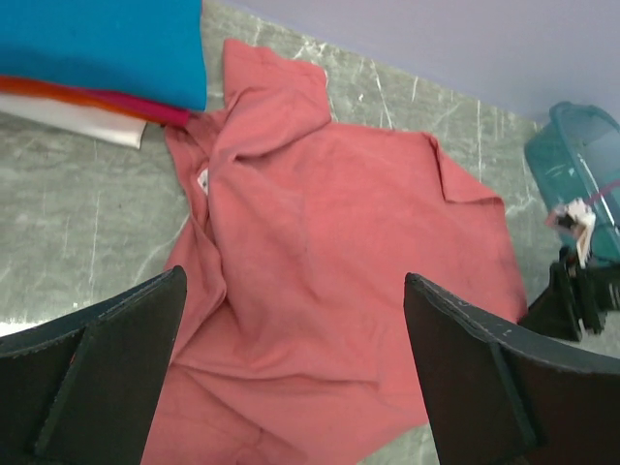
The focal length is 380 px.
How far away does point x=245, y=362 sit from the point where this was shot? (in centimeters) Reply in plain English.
The range from the camera to point x=245, y=362 is 36 centimeters.
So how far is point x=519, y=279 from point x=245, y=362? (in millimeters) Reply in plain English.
The distance of point x=519, y=279 from point x=245, y=362 is about 447 millimeters.
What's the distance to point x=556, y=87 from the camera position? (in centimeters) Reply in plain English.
Seen from the camera, point x=556, y=87 lies at a depth of 69 centimeters.
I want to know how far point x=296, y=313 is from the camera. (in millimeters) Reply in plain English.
Relative to the camera, point x=296, y=313 sits at a depth of 398 millimeters.
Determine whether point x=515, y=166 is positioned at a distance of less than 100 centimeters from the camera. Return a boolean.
True
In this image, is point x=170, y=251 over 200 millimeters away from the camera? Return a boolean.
True
